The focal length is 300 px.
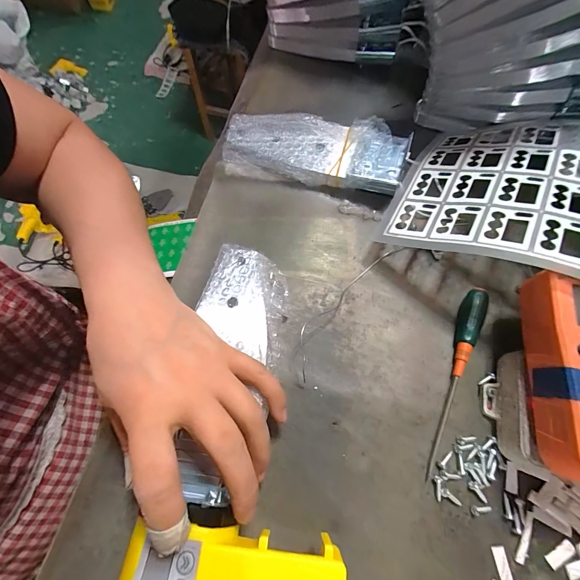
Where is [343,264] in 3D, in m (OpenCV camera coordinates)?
(0.047, -0.022, 0.263)

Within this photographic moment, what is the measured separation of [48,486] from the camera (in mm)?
242

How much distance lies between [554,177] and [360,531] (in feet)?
0.95

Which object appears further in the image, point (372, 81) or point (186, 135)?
point (186, 135)

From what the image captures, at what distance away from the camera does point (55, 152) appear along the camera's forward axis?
235mm

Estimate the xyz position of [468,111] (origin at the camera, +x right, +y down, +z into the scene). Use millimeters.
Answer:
(179, -179, 297)

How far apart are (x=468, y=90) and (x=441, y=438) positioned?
314 millimetres

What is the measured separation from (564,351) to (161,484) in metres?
0.23

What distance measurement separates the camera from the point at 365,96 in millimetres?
345

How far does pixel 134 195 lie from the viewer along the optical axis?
26.7 cm

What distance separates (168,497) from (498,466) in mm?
212

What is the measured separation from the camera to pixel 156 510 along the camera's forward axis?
0.434 ft

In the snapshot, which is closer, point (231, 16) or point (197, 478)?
point (197, 478)

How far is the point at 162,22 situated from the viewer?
5.017ft

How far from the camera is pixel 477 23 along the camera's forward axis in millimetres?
244

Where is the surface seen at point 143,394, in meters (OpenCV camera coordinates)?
(-0.075, 0.054, 0.152)

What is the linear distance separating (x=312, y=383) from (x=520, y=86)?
1.039 feet

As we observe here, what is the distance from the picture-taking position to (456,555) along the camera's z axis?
18.9 centimetres

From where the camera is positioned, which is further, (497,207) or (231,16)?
(231,16)

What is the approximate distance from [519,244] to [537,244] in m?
0.01

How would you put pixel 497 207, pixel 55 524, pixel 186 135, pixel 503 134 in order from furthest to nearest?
pixel 186 135 > pixel 503 134 > pixel 55 524 > pixel 497 207

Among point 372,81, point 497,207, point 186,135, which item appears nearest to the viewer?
point 497,207

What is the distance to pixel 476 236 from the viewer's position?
0.693ft
